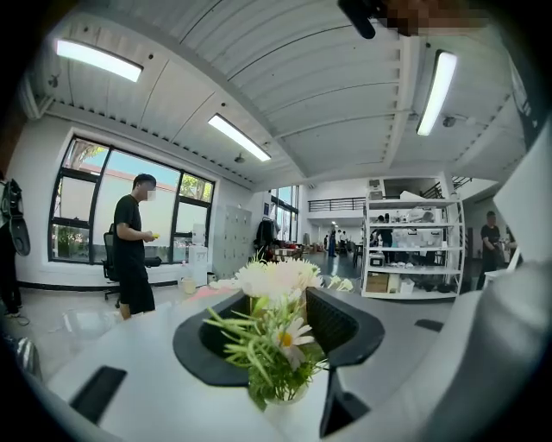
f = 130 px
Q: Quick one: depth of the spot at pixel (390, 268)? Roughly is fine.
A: Approximately 71in.
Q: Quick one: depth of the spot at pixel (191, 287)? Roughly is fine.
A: Approximately 79in.
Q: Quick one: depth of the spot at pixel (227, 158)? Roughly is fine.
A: Approximately 109in.
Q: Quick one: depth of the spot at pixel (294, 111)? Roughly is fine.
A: Approximately 59in.
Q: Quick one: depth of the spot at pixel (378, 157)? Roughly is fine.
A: Approximately 86in.
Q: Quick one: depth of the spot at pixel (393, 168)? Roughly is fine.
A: Approximately 83in.
